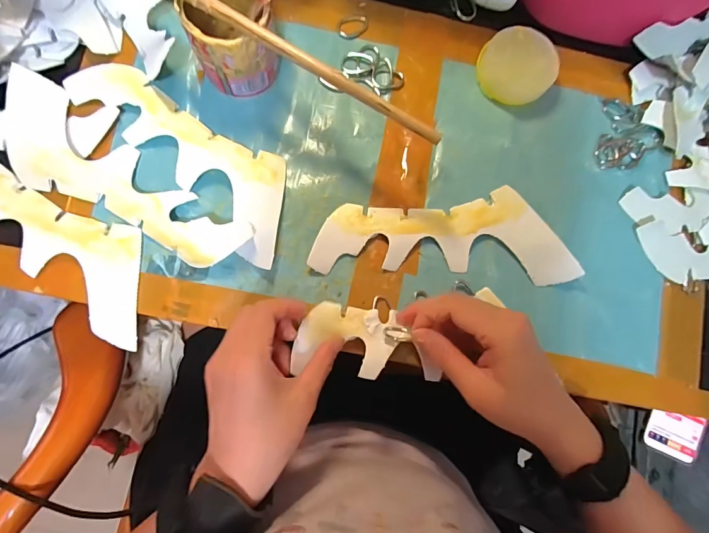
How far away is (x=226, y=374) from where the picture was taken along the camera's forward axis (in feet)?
0.811

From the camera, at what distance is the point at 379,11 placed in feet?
1.142

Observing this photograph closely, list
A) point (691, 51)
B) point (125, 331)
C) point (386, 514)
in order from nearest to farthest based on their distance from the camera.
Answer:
point (386, 514)
point (125, 331)
point (691, 51)

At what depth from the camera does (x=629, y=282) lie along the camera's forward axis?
343 mm

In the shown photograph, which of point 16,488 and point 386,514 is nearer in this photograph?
point 386,514

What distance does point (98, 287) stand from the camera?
0.297 meters

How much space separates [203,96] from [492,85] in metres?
0.255

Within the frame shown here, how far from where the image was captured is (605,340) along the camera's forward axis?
0.338 meters

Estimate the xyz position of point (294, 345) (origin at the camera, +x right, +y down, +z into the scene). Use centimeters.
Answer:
(-4.8, 6.3, 30.2)

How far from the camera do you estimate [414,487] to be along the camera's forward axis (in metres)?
0.310

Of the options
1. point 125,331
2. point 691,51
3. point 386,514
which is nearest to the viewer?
point 386,514

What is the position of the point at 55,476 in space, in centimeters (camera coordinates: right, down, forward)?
(-26.7, 18.8, 33.9)

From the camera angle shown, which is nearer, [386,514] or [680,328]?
[386,514]

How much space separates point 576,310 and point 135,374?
18.81 inches

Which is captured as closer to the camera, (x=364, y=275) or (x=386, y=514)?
(x=386, y=514)

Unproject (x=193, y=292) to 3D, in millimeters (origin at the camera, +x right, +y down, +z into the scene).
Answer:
(-131, 21, 309)

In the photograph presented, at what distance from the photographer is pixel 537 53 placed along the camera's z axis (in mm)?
329

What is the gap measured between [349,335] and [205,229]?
0.464ft

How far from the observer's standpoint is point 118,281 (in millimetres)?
299

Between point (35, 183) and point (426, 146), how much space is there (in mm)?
322

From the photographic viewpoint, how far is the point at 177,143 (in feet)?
1.014

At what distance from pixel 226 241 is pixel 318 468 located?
20.9 centimetres
